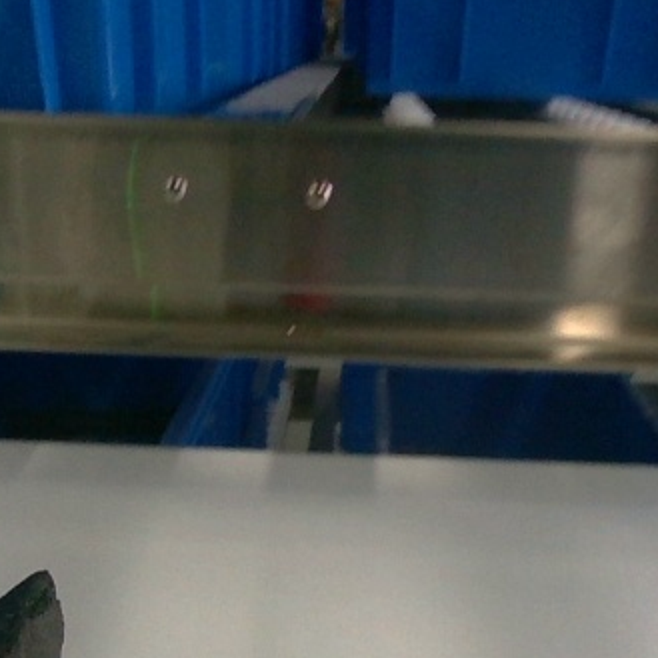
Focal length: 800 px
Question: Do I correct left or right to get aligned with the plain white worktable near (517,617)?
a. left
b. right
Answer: b

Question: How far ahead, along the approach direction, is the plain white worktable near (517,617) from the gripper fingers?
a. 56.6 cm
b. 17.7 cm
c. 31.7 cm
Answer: b

